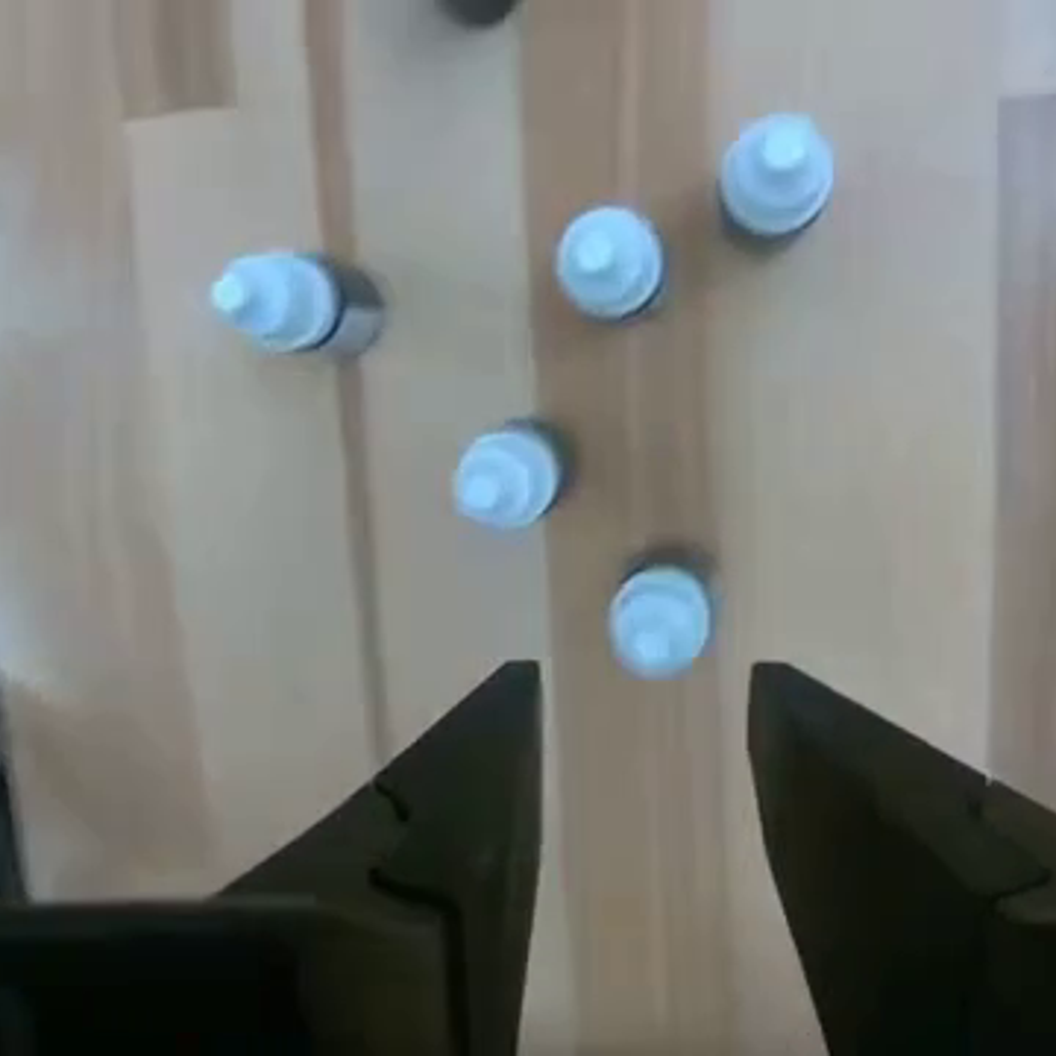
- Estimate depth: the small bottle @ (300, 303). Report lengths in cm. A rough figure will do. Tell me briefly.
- 17cm from the camera.
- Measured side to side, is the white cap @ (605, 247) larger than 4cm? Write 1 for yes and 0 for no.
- 0
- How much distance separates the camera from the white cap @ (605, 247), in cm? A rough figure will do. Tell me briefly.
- I'd say 15cm.
